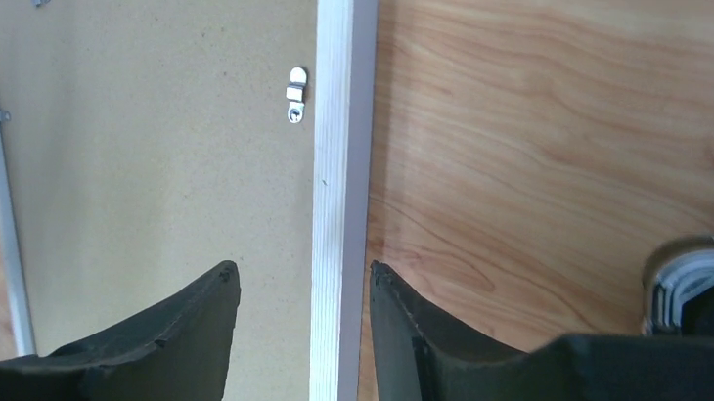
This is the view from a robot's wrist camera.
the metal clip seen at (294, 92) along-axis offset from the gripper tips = 77 millimetres
